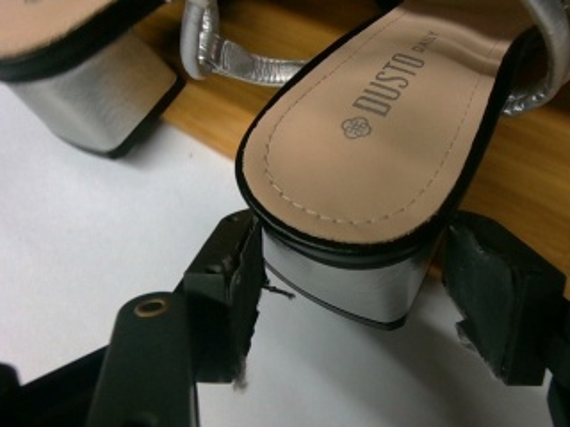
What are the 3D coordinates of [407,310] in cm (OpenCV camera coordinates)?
(4.1, 3.3, 12.7)

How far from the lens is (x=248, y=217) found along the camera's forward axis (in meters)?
0.093

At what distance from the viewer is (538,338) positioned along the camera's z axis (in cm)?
6.6

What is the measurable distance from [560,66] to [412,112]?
0.130 feet

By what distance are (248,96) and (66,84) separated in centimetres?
6.8

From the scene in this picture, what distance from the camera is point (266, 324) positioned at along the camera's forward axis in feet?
0.466

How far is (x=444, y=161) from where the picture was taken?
3.30 inches

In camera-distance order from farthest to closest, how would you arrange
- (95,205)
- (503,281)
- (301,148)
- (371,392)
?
(95,205)
(371,392)
(301,148)
(503,281)

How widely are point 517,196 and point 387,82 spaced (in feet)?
0.238

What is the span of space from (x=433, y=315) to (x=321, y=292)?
0.055 m

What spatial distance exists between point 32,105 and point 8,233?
0.212ft

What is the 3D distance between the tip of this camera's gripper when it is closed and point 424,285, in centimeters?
4.2

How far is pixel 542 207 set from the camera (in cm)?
12.9

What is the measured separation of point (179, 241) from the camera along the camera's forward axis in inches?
6.44

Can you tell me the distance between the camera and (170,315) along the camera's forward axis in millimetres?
64

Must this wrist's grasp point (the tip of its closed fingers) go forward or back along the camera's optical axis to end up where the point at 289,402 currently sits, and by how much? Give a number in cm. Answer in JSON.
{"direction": "forward", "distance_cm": 1.9}

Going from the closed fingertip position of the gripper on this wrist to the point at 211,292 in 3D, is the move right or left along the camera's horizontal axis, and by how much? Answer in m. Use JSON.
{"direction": "left", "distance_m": 0.032}

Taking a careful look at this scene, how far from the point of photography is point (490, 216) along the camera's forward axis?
0.433 feet

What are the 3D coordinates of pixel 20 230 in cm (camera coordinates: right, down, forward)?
(-11.7, 0.8, 18.3)

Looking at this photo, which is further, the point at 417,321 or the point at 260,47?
the point at 260,47

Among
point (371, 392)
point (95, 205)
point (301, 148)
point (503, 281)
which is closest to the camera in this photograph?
point (503, 281)

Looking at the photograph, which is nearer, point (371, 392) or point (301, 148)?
point (301, 148)

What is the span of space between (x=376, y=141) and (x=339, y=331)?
0.074 m

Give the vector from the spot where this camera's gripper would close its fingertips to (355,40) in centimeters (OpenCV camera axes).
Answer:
(0.2, -5.9, 0.5)

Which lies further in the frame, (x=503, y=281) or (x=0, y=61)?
(x=0, y=61)

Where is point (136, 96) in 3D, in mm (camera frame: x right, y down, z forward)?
(-60, -47, 162)

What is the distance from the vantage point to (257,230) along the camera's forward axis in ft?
0.298
